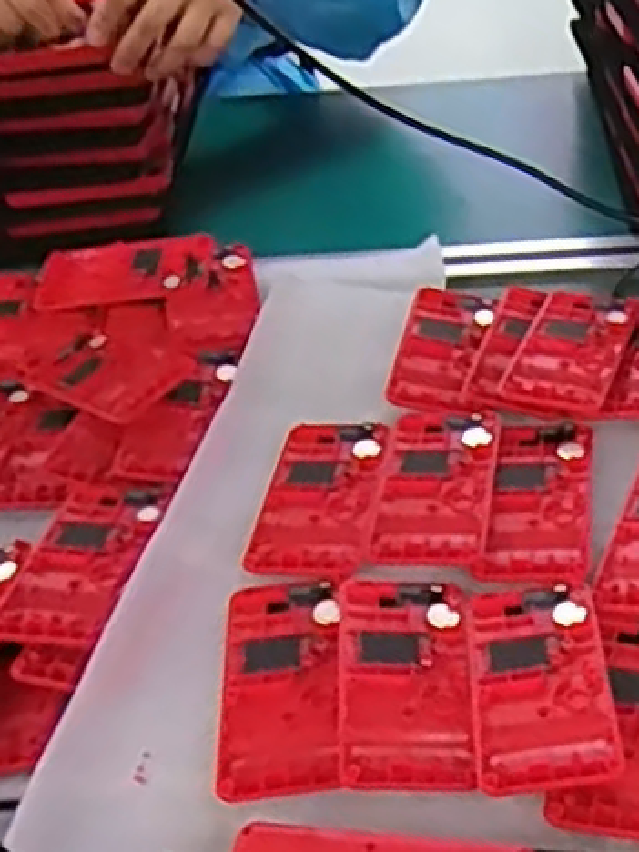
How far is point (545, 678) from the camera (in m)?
0.508
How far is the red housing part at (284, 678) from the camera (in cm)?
51.8
